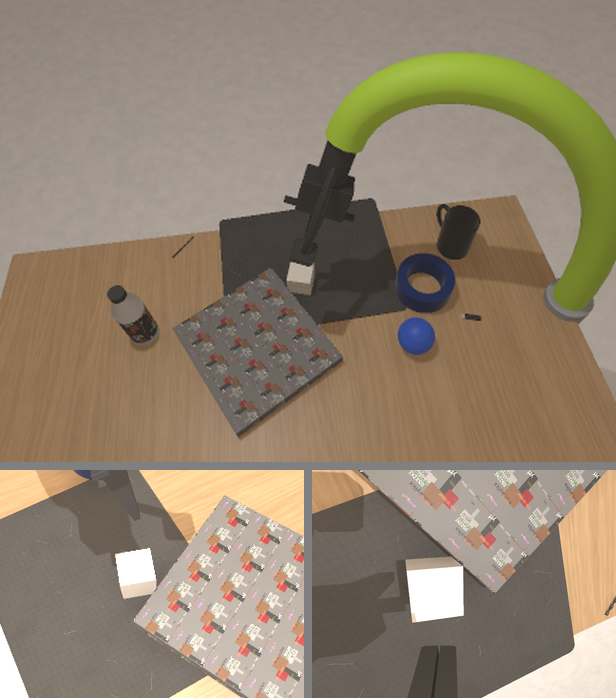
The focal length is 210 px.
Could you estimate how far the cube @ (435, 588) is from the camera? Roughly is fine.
About 19 centimeters.

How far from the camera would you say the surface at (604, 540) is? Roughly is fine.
About 29 centimeters.

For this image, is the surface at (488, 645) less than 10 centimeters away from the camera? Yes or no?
No.

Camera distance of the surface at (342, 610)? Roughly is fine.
About 22 centimeters.

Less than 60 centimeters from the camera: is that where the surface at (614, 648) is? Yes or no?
No.

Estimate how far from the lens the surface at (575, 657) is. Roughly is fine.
About 138 centimeters.

